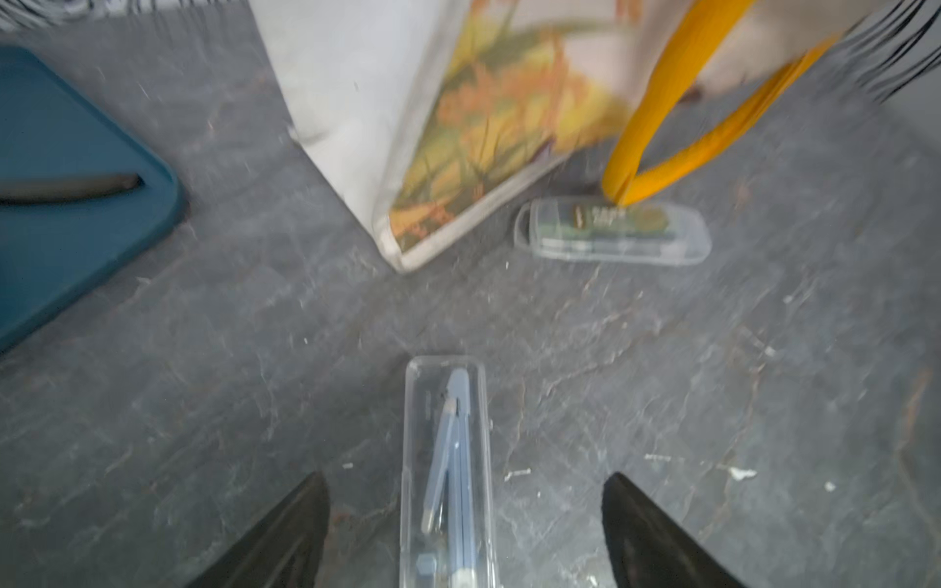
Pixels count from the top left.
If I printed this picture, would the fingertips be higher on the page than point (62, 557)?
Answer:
Yes.
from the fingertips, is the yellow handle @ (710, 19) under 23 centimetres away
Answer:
Yes.
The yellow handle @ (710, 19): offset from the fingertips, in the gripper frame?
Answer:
8.4 centimetres right; 11.7 centimetres up; 7.9 centimetres forward.
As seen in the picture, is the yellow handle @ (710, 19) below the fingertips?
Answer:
No.
